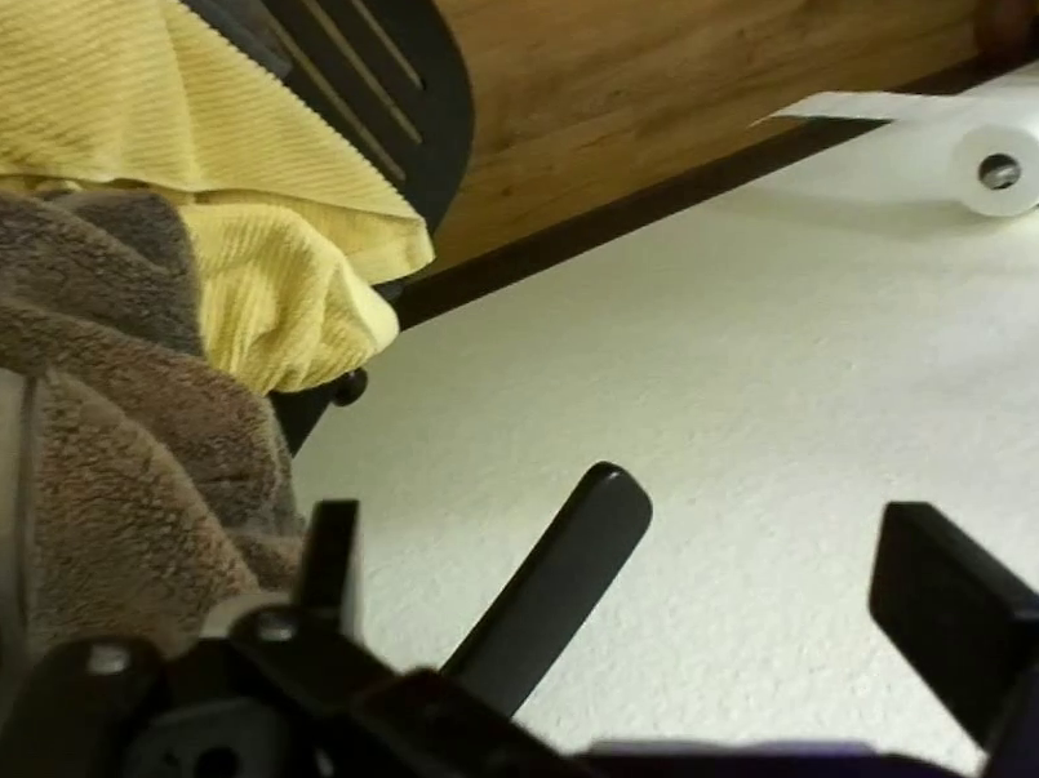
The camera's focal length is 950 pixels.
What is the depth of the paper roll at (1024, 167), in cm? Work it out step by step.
True size ~ 12.8 cm
Opposite edges: (1024, 102), (1024, 212)
Apparent size = 212 - 102 = 110 px
Distance from the camera = focal length * true size / apparent size = 950 * 12.8 / 110 = 110.5 cm
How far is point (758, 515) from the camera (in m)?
0.715
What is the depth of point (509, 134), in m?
1.346
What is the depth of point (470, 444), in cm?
89.2
